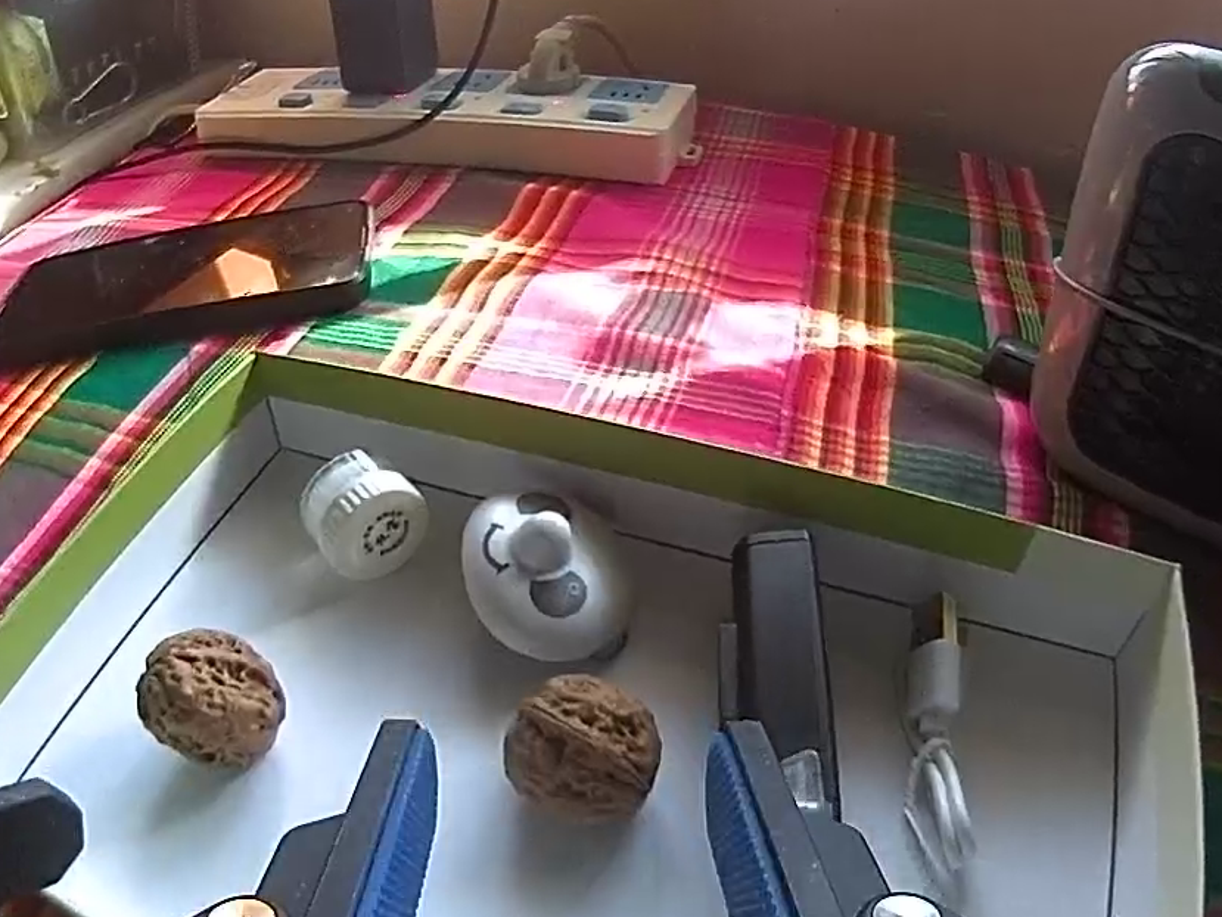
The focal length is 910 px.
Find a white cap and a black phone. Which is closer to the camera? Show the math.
White cap: at (360, 510), depth ~ 20.3 cm
Black phone: at (286, 264), depth ~ 31.5 cm
Comparison: 20.3 < 31.5
Answer: white cap
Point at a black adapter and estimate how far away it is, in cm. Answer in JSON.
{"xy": [385, 25], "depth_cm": 38.2}
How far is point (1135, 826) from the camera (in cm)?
15.4
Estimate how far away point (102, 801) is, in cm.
17.6
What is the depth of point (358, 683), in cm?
19.9
